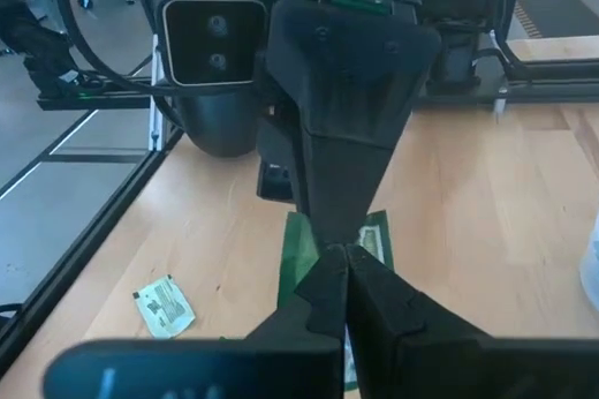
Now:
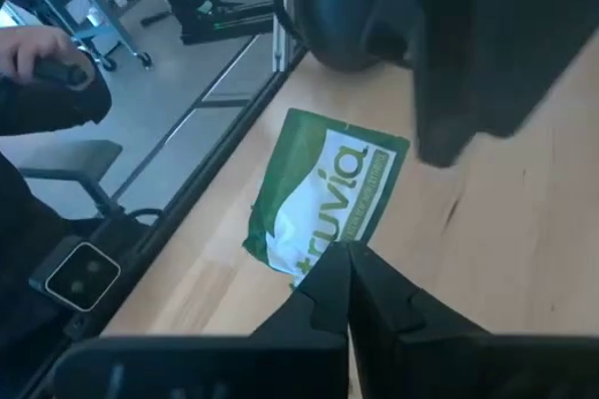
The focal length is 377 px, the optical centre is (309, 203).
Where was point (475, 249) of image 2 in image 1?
hidden
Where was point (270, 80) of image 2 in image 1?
[146, 158]
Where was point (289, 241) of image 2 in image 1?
hidden
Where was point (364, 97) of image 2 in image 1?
[240, 183]
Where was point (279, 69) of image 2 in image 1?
[156, 148]
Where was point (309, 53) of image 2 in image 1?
[185, 135]
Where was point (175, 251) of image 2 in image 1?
[42, 352]
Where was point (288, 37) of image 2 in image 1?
[166, 120]
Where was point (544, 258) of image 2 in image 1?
hidden
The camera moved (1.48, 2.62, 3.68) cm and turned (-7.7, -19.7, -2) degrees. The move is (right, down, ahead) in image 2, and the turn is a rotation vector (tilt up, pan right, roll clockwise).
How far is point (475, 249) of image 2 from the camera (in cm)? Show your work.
In image 1: hidden, so can't triangulate
Depth ≈ 22.7 cm
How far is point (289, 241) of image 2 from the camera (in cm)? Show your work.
In image 1: hidden, so can't triangulate
Depth ≈ 11.5 cm
